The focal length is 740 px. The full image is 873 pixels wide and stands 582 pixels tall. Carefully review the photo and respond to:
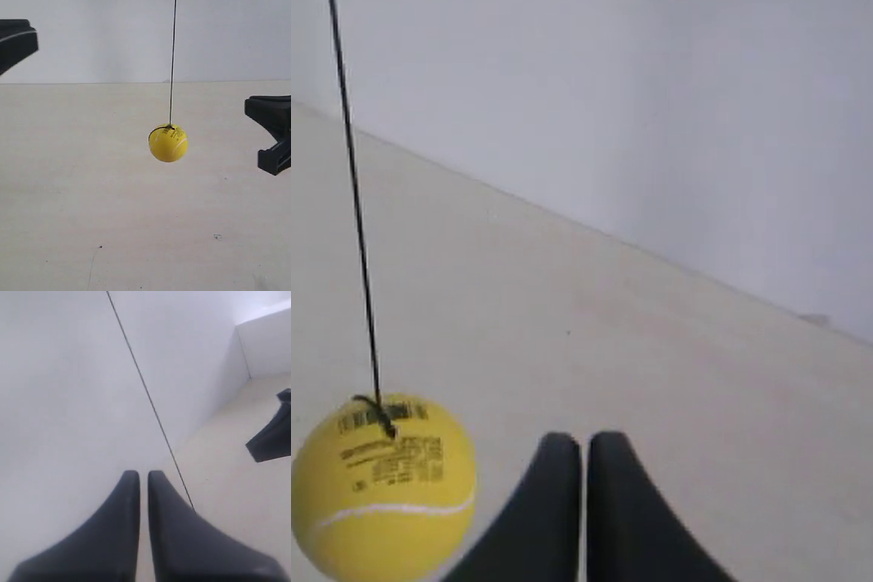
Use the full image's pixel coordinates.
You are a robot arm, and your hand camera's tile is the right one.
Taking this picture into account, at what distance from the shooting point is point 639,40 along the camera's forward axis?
22.44 inches

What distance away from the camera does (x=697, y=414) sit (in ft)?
1.58

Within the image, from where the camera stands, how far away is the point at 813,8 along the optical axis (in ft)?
1.57

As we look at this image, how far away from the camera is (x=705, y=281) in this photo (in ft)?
2.07

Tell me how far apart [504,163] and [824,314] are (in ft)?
1.10

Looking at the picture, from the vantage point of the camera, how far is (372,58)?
777mm

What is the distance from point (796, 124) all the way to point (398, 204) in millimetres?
382

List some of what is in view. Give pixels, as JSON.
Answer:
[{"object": "yellow tennis ball", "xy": [377, 536]}]

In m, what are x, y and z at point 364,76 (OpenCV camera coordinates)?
(-0.232, -0.230, 0.800)

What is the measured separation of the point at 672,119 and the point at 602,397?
232 mm

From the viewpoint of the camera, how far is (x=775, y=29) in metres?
0.50

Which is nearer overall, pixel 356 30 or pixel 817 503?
pixel 817 503

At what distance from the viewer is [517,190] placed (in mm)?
729

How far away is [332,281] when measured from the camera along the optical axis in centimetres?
59.0

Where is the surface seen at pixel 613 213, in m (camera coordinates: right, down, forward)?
(0.028, -0.070, 0.666)

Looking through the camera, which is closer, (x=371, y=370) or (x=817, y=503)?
(x=817, y=503)

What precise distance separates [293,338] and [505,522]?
474 millimetres

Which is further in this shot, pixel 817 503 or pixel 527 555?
pixel 817 503
